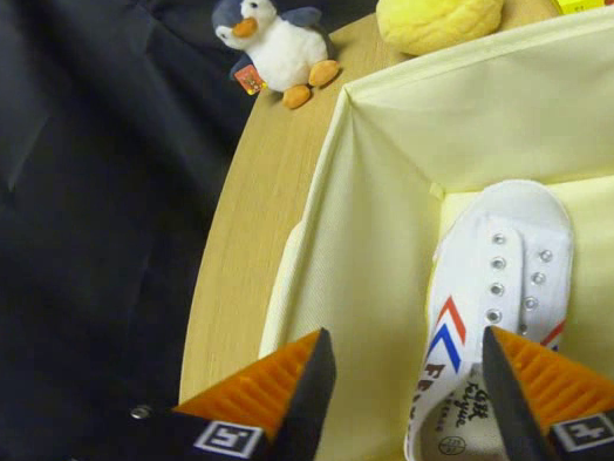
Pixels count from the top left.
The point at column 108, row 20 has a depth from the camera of 76.3 cm.
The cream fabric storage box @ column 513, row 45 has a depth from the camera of 14.7 cm.
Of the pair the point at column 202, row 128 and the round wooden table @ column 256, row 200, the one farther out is the point at column 202, row 128.
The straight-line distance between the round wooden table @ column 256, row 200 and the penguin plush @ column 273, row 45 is 26.3 cm.
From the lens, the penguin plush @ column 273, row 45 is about 50.9 cm away.
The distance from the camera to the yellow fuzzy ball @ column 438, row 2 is 32.5 cm.
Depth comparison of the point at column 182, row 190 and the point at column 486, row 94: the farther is the point at column 182, row 190.
